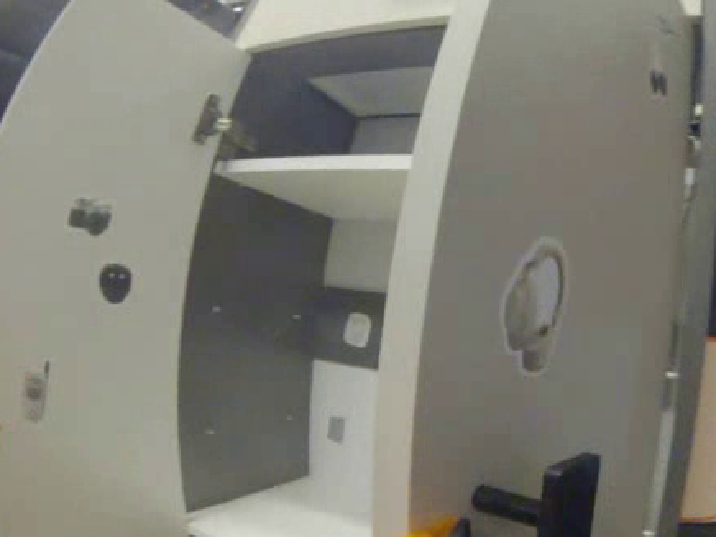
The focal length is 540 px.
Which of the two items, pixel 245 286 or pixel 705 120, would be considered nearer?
pixel 705 120

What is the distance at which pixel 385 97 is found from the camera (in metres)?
0.71

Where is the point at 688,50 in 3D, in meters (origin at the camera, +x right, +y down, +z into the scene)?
(0.242, -0.210, 0.328)

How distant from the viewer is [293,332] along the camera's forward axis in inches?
30.60

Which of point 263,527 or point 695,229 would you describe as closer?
point 695,229

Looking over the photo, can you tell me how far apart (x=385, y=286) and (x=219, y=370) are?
0.28 m

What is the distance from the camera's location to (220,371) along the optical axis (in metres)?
0.65

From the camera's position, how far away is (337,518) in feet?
2.12

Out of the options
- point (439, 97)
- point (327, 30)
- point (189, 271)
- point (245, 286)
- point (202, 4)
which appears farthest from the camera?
point (202, 4)

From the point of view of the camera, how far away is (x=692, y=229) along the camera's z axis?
301 millimetres

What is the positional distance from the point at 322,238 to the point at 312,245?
0.03 metres

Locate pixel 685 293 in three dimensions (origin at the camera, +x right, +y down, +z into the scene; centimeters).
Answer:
(21.4, 1.7, 29.7)

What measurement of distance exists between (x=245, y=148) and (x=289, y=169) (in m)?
0.12

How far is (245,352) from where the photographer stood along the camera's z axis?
69.3cm

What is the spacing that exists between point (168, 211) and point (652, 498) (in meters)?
0.54

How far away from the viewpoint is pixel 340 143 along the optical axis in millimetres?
799

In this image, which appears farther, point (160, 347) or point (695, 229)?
point (160, 347)

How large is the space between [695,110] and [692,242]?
127 millimetres

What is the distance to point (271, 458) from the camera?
73.8 cm

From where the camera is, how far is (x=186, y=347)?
1.968ft

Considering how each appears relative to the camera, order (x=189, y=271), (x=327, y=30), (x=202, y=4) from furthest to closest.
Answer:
(x=202, y=4)
(x=189, y=271)
(x=327, y=30)

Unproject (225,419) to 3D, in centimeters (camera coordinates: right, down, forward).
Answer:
(-18.8, 21.0, 65.9)

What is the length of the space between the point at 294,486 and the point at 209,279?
0.37m
